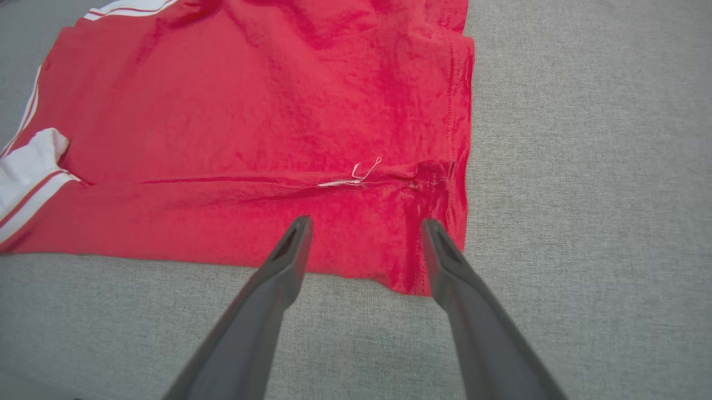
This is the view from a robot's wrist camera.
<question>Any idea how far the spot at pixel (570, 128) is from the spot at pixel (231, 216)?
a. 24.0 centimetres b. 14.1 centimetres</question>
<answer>a</answer>
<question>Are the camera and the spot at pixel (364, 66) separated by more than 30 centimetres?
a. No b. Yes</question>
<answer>a</answer>
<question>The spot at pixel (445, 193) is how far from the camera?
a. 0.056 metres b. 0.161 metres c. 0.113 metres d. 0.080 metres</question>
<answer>b</answer>
